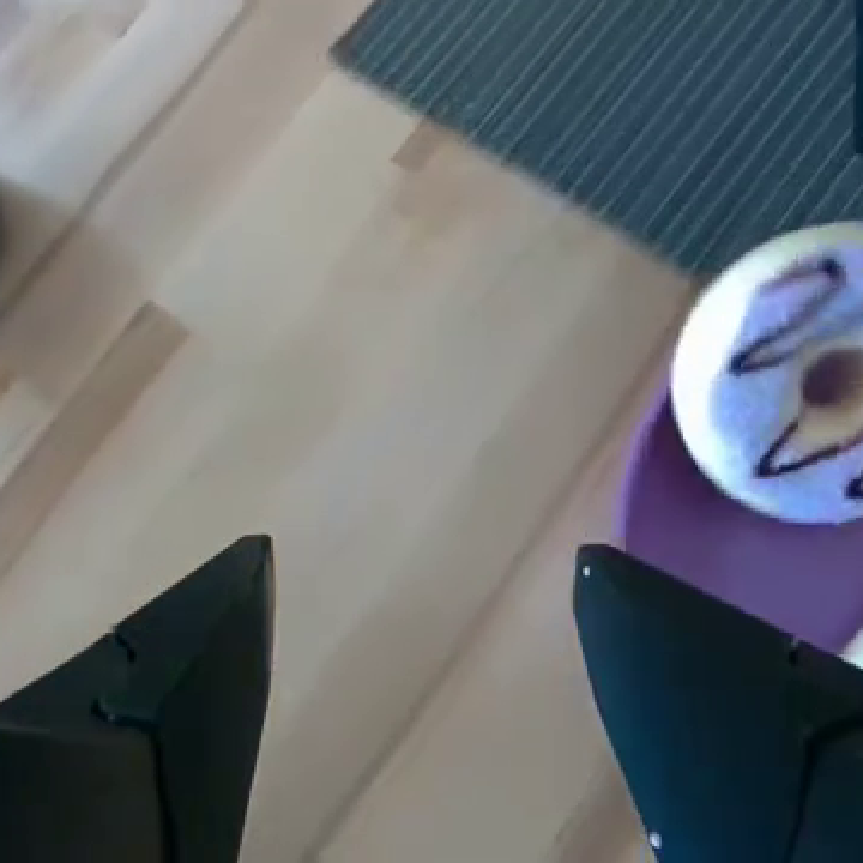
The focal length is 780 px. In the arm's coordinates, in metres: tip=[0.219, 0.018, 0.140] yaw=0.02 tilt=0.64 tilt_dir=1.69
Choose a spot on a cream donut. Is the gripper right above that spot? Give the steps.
Cream donut: pixel (845, 367)
Going straight down, the gripper lands at: (433, 628)
Error right in the picture ≈ 0.115 m
Error up in the picture ≈ 0.067 m
Picture right, in the arm's axes = (cos(yaw), sin(yaw)) = (cos(0.02), sin(0.02)) = (1.000, 0.020)
Picture up, in the arm's axes = (-sin(yaw), cos(yaw)) = (-0.020, 1.000)
Move = error right × picture right + error up × picture up = 0.115 × (1.000, 0.020) + 0.067 × (-0.020, 1.000) = (0.114, 0.069) m
Target = tip + move = (0.219, 0.018) + (0.114, 0.069) = (0.333, 0.087) m
Length of the move = √(0.114² + 0.069²) = 0.133 m
Lined up (within 0.02 m)? 0.133 ≥ 0.02, so no
